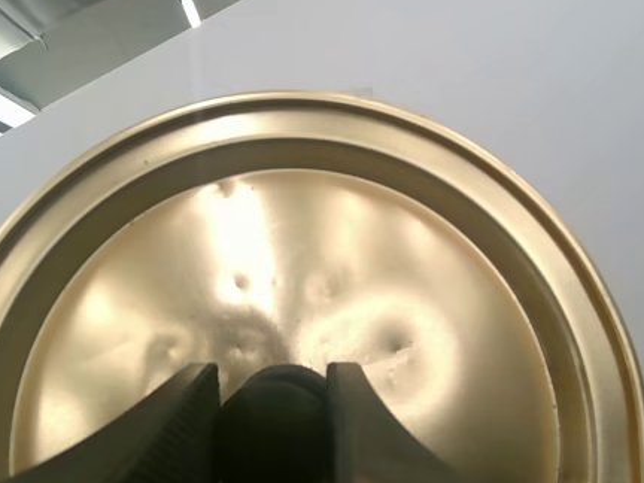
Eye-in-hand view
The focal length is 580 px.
**Question:** Depth to the spot at (362, 428), please. Answer in mm. No need to be exact.
**Answer:** 85 mm

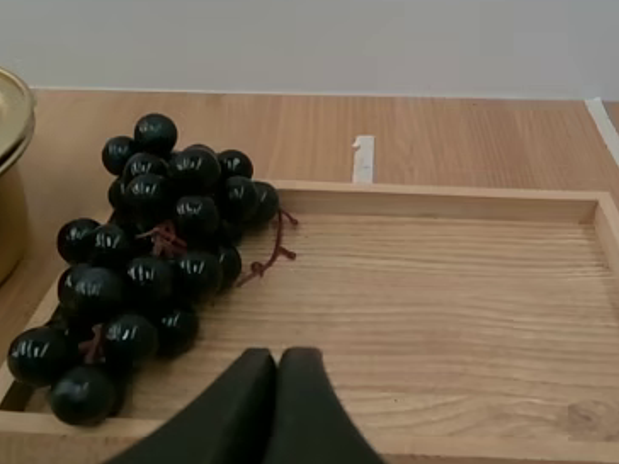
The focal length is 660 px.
**Question:** Depth to the spot at (432, 354), please. Answer in mm. No need to be exact.
**Answer:** 273 mm

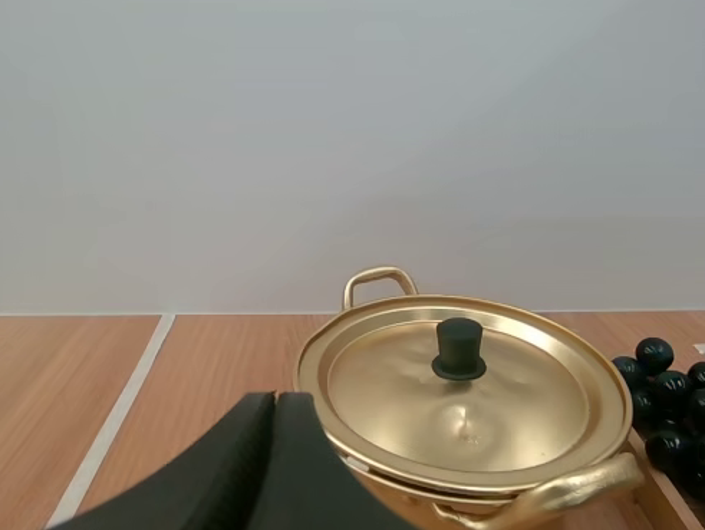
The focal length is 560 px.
**Question:** Depth to the spot at (399, 453), please. Answer in mm. No need to be exact.
**Answer:** 247 mm

